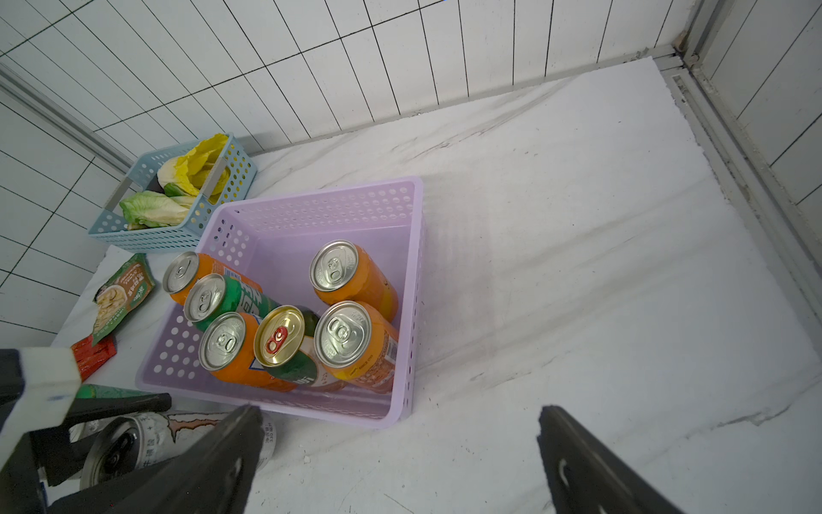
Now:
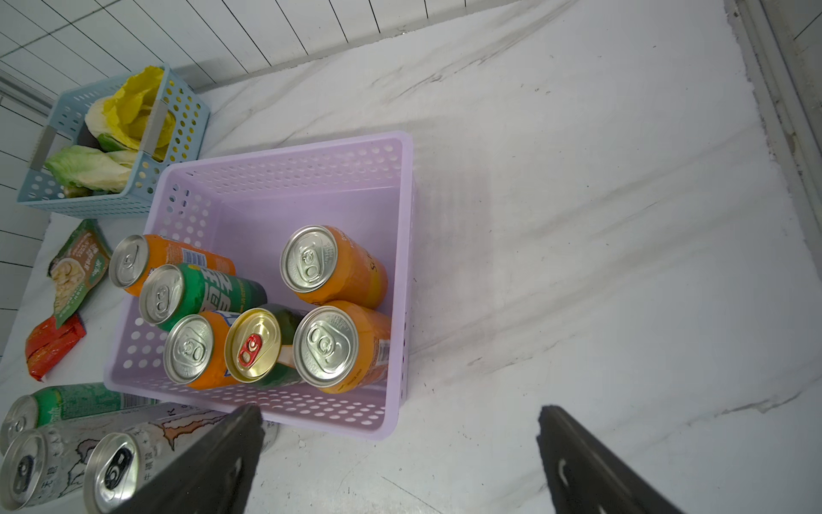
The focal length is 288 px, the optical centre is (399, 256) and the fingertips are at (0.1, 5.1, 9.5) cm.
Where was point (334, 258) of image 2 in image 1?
[355, 265]
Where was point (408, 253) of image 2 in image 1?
[416, 274]
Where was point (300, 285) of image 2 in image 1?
[324, 286]
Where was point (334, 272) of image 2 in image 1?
[354, 275]
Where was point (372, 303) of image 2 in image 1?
[385, 313]
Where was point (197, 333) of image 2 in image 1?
[232, 327]
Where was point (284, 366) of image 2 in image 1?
[304, 354]
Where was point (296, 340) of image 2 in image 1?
[318, 329]
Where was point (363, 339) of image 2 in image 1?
[376, 329]
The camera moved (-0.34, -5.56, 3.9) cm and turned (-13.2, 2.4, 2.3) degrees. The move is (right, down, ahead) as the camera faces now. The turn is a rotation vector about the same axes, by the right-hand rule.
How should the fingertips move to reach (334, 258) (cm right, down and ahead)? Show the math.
Match in image 1: (355, 265)
Lens distortion: small
Without the rotation = (355, 265) rotated by (13.2, -2.4, -2.3) degrees = (341, 200)
Parallax in y = 200 − 258 = -58 px
Pixels from centre = 200 − 256 = -56 px
Depth = (focal length × move down − pixels from centre × move ahead) ÷ parallax = (288 × (-5.56) − (-56) × 3.9) ÷ (-58) = (-1601.28 − (-218.4)) ÷ (-58) = -1382.88 ÷ (-58) = 23.8 cm
Right of the camera = (x − centre x) × depth ÷ focal length = (334 − 399) × 23.8 ÷ 288 = -5.4 cm
Down from the camera = (y − centre y) × depth ÷ focal length = (258 − 256) × 23.8 ÷ 288 = 0.2 cm
From the fingertips = (right, down, depth) − fingertips = (-5.4, 0.2, 23.8) − (0.1, 5.1, 9.5) = (-5.5, -4.9, 14.3) cm
Between the fingers? no
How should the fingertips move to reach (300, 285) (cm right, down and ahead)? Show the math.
Match in image 1: (324, 286)
Lens distortion: small
Without the rotation = (324, 286) rotated by (13.2, -2.4, -2.3) degrees = (311, 223)
Parallax in y = 223 − 285 = -62 px
Pixels from centre = 223 − 256 = -33 px
Depth = (focal length × move down − pixels from centre × move ahead) ÷ parallax = (288 × (-5.56) − (-33) × 3.9) ÷ (-62) = (-1601.28 − (-128.7)) ÷ (-62) = -1472.58 ÷ (-62) = 23.8 cm
Right of the camera ≈ -8.2 cm
Down from the camera ≈ 2.2 cm
From the fingertips = (right, down, depth) − fingertips = (-8.2, 2.2, 23.8) − (0.1, 5.1, 9.5) = (-8.3, -2.9, 14.3) cm
Between the fingers? no
